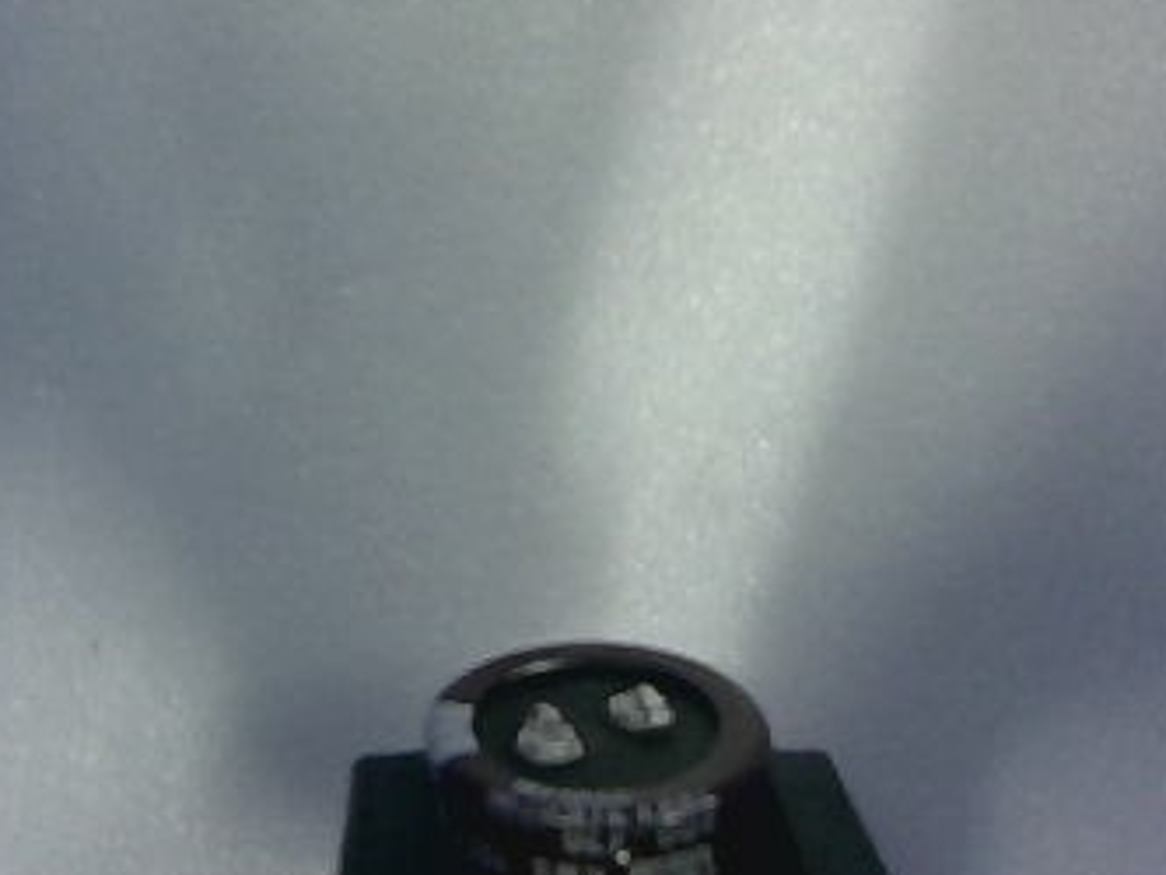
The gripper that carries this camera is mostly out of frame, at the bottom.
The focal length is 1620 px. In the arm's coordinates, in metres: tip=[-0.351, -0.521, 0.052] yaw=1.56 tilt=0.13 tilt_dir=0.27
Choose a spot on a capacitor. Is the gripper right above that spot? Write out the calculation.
Capacitor: at (607, 799)
Where the gripper would land: (592, 853)
Error right in the picture ≈ 0.000 m
Error up in the picture ≈ 0.018 m
Picture right, in the arm's axes = (cos(yaw), sin(yaw)) = (cos(1.56), sin(1.56)) = (0.011, 1.000)
Picture up, in the arm's axes = (-sin(yaw), cos(yaw)) = (-1.000, 0.011)
Move = error right × picture right + error up × picture up = 0.000 × (0.011, 1.000) + 0.018 × (-1.000, 0.011) = (-0.018, 0.000) m
New position = tip + move = (-0.351, -0.521) + (-0.018, 0.000) = (-0.369, -0.521) m
Length of the move = √((-0.018)² + 0.000²) = 0.018 m
Lined up (within 0.02 m)? 0.018 < 0.02, so yes
